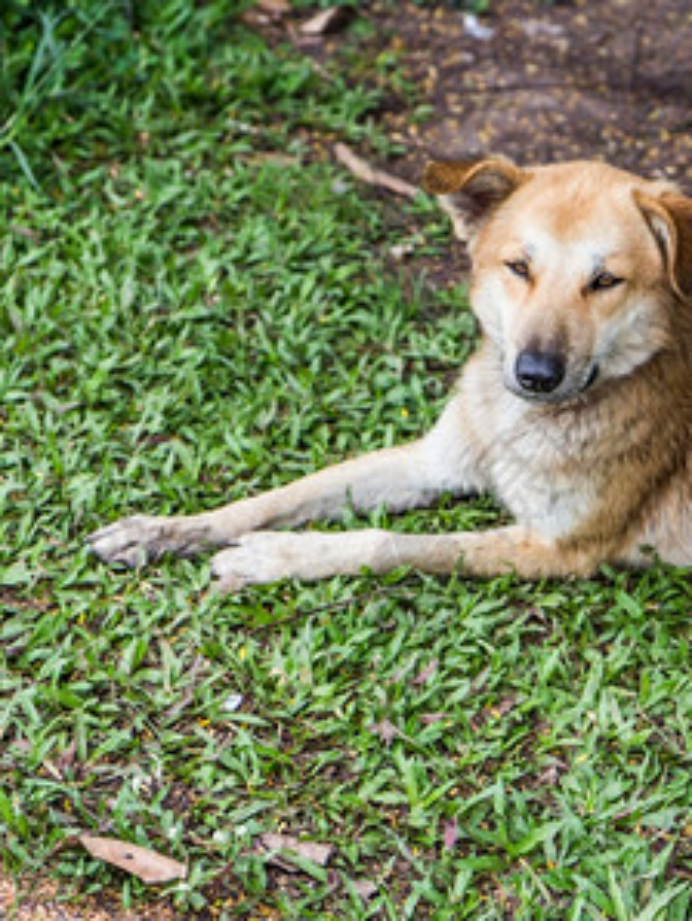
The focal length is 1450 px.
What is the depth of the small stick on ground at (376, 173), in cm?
664.5
